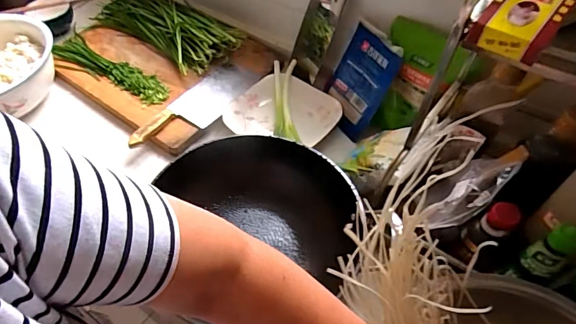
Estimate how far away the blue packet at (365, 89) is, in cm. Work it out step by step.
Edges: (384, 35), (340, 127)
True span ≈ 19.0 cm
Apparent span = √((384 − 340)² + (127 − 35)²) = 102 px
Focal length ≈ 410 px
Distance from the camera = focal length × true span ÷ apparent span = 410 × 19.0 ÷ 102 = 76.4 cm
